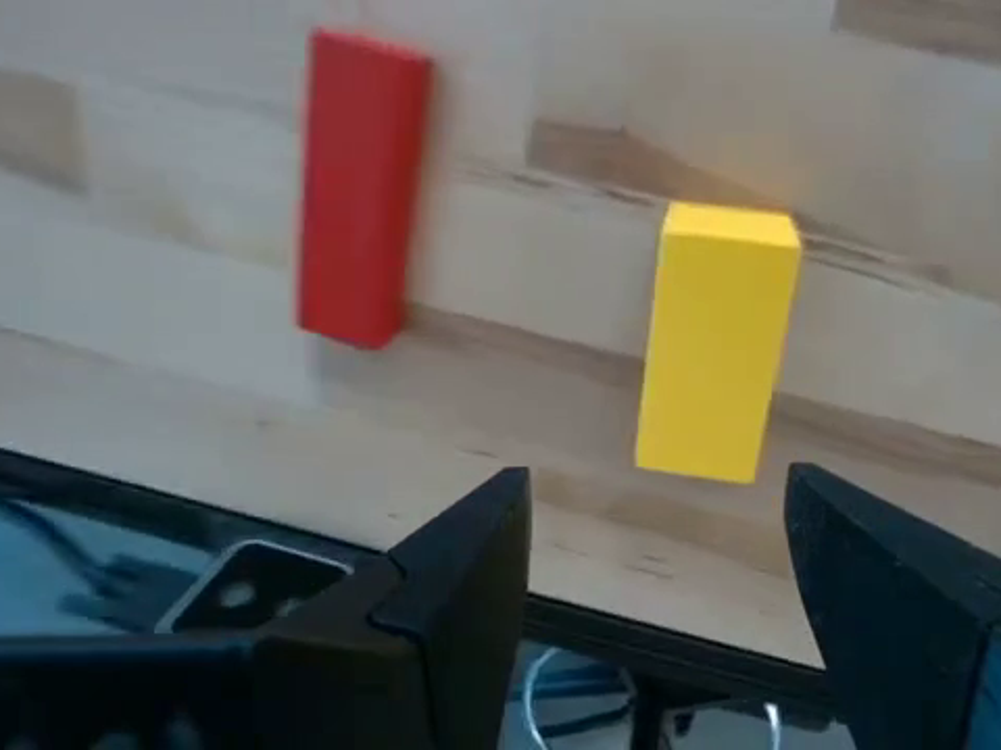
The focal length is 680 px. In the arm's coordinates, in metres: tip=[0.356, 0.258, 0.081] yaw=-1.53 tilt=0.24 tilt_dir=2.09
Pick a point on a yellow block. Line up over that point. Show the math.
Yellow block: at (728, 248)
Where the gripper would land: (695, 359)
Offset right in the image ≈ 0.005 m
Offset up in the image ≈ 0.026 m
Image right, in the arm's axes = (cos(yaw), sin(yaw)) = (cos(-1.53), sin(-1.53)) = (0.041, -0.999)
Image up, in the arm's axes = (-sin(yaw), cos(yaw)) = (0.999, 0.041)
Move = offset right × image right + offset up × image up = 0.005 × (0.041, -0.999) + 0.026 × (0.999, 0.041) = (0.026, -0.004) m
Goal = tip + move = (0.356, 0.258) + (0.026, -0.004) = (0.382, 0.254) m
Distance to move = √(0.026² + (-0.004)²) = 0.026 m
Lined up already (within 0.02 m)? 0.026 ≥ 0.02, so no
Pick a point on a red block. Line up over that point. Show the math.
Red block: at (368, 73)
Where the gripper would land: (695, 359)
Offset right in the image ≈ -0.080 m
Offset up in the image ≈ 0.058 m
Image right, in the arm's axes = (cos(yaw), sin(yaw)) = (cos(-1.53), sin(-1.53)) = (0.041, -0.999)
Image up, in the arm's axes = (-sin(yaw), cos(yaw)) = (0.999, 0.041)
Move = offset right × image right + offset up × image up = -0.080 × (0.041, -0.999) + 0.058 × (0.999, 0.041) = (0.055, 0.082) m
Goal = tip + move = (0.356, 0.258) + (0.055, 0.082) = (0.411, 0.340) m
Distance to move = √(0.055² + 0.082²) = 0.099 m
Lined up already (within 0.02 m)? 0.099 ≥ 0.02, so no
